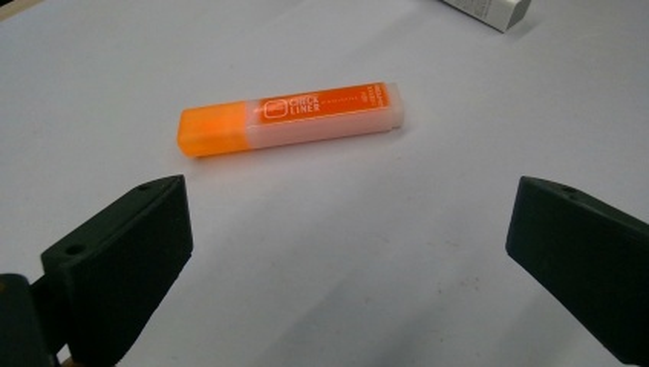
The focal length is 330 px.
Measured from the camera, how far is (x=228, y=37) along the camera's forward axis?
0.24 meters

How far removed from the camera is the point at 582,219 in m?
0.07

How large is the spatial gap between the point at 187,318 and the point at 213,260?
0.03 m

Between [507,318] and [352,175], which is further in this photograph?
[352,175]

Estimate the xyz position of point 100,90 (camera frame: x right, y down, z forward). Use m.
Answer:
(-0.157, -0.065, 0.230)

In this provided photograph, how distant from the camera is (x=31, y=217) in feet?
0.59

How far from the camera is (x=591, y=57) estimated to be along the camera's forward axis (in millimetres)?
184

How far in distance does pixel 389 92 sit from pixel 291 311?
0.12 meters

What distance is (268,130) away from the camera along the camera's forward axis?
0.556ft

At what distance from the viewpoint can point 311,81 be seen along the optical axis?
20.5 centimetres

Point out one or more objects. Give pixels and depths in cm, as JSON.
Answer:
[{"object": "orange highlighter", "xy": [291, 118], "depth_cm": 16.9}]

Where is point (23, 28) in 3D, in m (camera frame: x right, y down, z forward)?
(-0.263, -0.136, 0.289)

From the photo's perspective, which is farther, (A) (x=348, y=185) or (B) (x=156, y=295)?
(A) (x=348, y=185)

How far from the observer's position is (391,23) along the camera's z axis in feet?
0.73

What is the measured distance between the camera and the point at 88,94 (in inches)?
9.06

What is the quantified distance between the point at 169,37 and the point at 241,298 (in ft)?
0.69

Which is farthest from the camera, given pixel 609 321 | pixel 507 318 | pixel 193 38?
pixel 193 38

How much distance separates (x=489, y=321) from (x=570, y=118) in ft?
0.37
